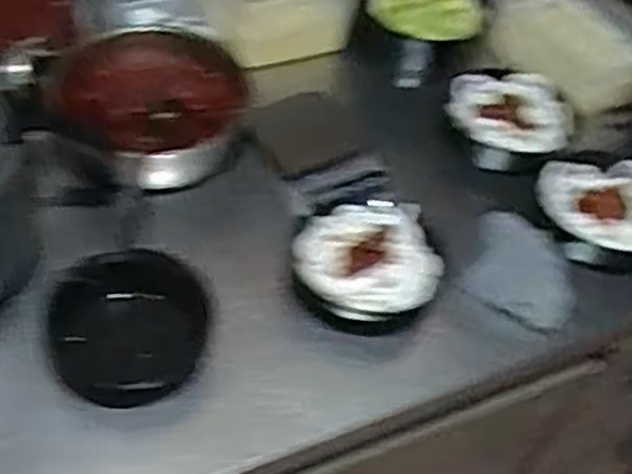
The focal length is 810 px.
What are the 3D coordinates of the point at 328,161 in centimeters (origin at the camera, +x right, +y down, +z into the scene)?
(1.4, -9.1, 101.2)

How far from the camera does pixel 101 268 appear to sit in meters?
0.854

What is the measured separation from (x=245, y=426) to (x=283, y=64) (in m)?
0.563

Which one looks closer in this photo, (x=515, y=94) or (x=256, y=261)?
(x=256, y=261)

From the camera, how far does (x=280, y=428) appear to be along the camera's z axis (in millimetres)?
787

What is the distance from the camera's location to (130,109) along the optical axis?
1.013 metres

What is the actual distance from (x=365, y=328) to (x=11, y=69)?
517 millimetres

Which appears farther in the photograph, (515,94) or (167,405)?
(515,94)

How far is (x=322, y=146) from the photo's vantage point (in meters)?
1.031

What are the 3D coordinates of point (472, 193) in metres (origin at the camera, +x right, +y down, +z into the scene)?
(0.192, -0.052, 1.038)

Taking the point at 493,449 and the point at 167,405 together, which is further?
the point at 493,449

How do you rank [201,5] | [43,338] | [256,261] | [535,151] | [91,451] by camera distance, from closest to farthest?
[91,451]
[43,338]
[256,261]
[535,151]
[201,5]

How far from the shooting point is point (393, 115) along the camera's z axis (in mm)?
1204

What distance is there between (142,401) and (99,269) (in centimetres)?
15.9

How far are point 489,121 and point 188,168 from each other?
0.393m

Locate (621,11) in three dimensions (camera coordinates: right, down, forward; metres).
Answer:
(0.428, -0.314, 1.227)

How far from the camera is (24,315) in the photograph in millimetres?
836

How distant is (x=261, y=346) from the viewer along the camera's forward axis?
85.2 centimetres

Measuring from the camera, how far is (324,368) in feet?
2.796

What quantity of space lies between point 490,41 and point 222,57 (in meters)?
0.363

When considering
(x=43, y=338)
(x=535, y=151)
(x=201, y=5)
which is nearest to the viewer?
(x=43, y=338)

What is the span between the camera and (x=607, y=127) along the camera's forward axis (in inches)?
43.35

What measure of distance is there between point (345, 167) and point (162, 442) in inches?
16.47
